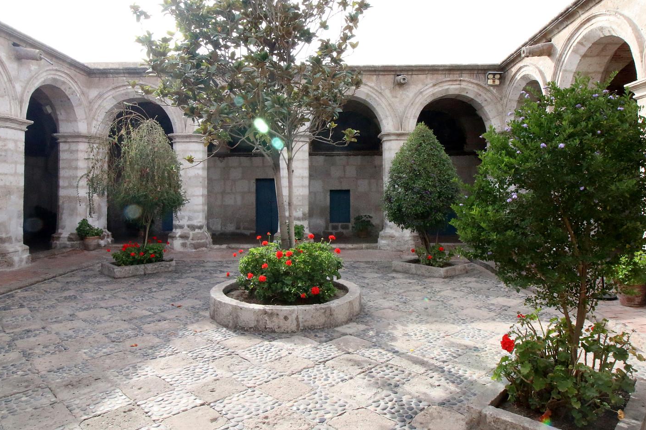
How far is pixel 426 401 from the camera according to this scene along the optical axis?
3.57 m

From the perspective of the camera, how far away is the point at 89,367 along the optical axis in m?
4.28

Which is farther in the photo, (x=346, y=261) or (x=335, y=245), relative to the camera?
(x=335, y=245)

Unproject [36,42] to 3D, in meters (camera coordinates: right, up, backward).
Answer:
(-6.02, 3.65, -9.32)

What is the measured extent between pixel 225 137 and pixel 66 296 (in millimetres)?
3845

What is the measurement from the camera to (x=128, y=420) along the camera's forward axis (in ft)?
10.9

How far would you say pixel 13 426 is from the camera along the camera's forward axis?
10.7 ft

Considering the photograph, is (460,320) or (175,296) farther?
(175,296)

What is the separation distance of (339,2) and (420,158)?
3.76 m

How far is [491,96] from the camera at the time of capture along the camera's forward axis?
37.8ft

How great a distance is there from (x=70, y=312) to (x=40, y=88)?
734cm

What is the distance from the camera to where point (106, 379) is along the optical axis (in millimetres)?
4006

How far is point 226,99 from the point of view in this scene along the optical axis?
5540 millimetres

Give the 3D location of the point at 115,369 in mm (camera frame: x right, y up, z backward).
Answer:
(-1882, -1393, -4217)

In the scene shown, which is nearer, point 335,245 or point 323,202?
point 335,245

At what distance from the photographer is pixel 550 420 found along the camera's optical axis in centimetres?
288

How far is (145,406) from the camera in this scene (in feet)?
11.5

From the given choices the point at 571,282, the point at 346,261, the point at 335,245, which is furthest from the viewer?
the point at 335,245

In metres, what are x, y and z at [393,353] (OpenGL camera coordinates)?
(0.69, -1.34, -4.57)

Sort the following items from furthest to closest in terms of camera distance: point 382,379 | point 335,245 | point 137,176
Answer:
point 335,245
point 137,176
point 382,379

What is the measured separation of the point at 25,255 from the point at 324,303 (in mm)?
7219

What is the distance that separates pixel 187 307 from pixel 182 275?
2.43 m

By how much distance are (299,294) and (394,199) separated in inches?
152
